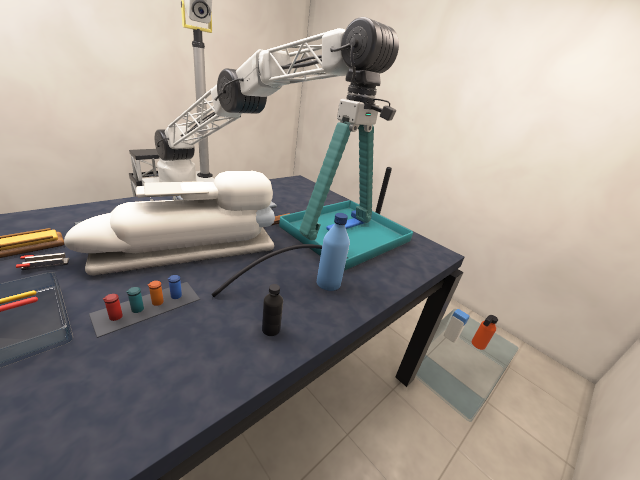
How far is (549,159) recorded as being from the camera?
1.537 m

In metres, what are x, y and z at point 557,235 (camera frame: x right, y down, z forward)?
(1.278, -0.024, 1.590)

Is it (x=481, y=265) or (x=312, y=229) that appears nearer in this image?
(x=312, y=229)

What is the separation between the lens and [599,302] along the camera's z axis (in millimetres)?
1529

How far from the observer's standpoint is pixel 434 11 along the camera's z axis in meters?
1.764

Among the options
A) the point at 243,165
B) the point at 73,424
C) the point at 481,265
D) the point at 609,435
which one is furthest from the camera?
the point at 243,165

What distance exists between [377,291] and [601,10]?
5.273ft

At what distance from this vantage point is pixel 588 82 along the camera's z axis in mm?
1366

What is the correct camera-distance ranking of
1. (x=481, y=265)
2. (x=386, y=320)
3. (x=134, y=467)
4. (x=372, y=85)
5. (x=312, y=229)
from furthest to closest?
(x=481, y=265), (x=386, y=320), (x=312, y=229), (x=372, y=85), (x=134, y=467)

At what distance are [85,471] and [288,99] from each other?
2768 mm

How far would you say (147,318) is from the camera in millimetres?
682

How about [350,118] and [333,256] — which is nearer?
[350,118]

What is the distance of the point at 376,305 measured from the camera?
0.840 metres

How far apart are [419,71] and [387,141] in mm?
481

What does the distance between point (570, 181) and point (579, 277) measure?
510mm

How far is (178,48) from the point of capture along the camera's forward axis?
195.6 cm

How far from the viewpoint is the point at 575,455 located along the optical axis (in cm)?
127.4

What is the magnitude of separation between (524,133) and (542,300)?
0.952 metres

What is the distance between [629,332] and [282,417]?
1.737 metres

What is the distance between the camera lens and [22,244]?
2.670 ft

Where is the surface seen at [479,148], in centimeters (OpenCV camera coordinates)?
(95.2, -54.6, 176.5)

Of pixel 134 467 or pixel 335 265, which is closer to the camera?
pixel 134 467

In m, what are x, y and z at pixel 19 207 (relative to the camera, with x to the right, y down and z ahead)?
(-1.806, -0.195, 1.777)
